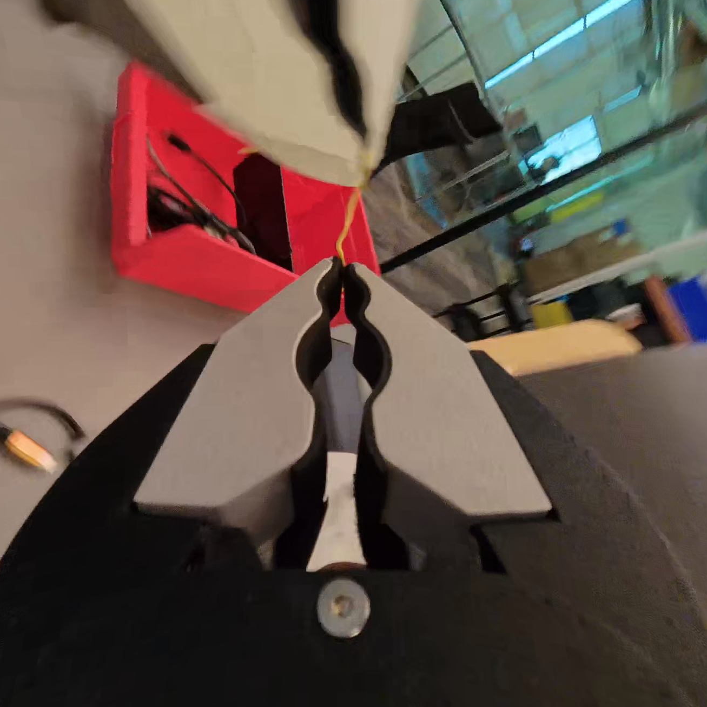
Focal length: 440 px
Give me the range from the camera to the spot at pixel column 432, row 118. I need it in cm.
Roughly 106.5 cm

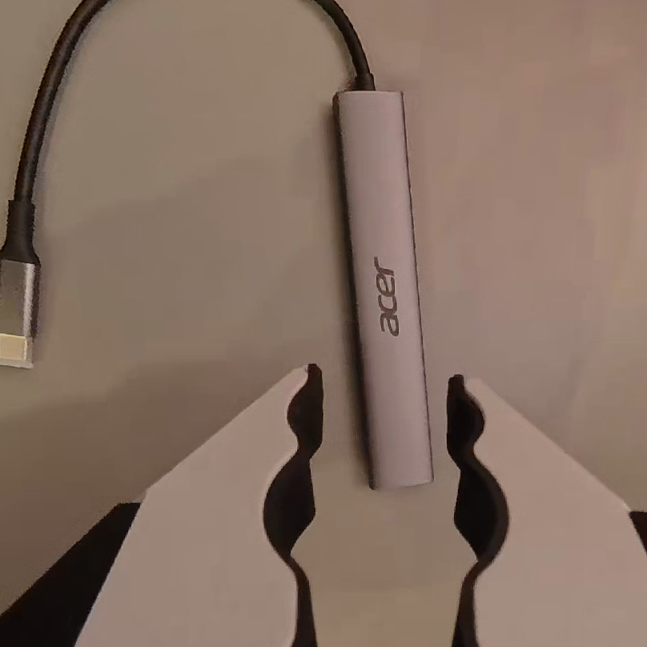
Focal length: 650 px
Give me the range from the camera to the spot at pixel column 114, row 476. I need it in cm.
Roughly 19.7 cm

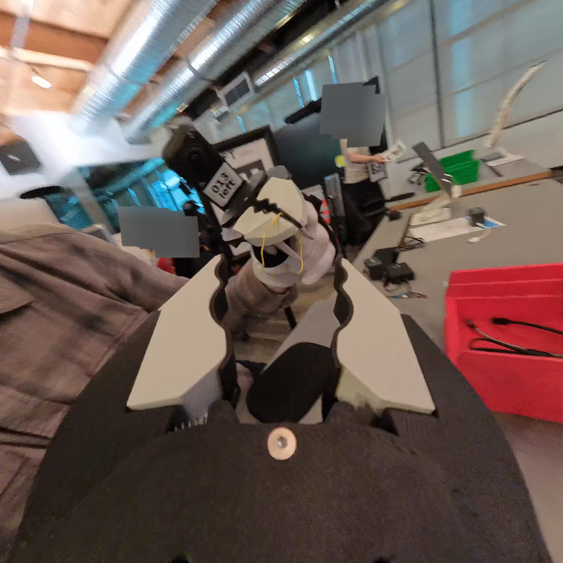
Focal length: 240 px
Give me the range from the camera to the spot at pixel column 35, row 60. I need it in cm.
Roughly 264.7 cm

